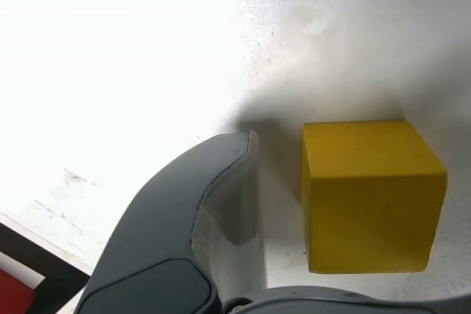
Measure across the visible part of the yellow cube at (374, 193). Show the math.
Real span ~ 5.4 cm
Opposite edges: (374, 121), (374, 272)
Span in the image = 272 - 121 = 151 px
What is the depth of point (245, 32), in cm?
12.9
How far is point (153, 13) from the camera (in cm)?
12.7
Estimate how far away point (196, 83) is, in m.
0.140
